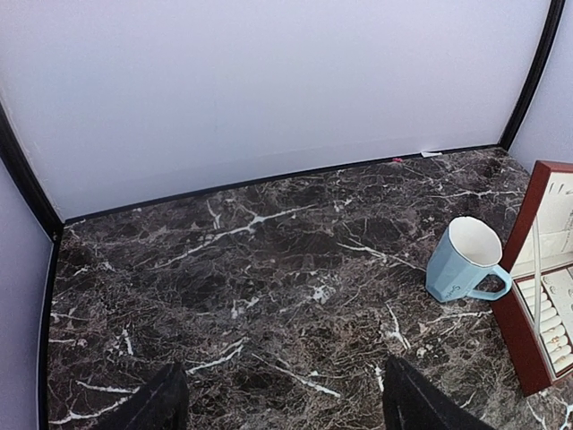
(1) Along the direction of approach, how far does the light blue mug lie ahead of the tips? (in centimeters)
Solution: 20.4 centimetres
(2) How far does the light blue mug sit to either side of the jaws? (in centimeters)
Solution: right: 21.5 centimetres
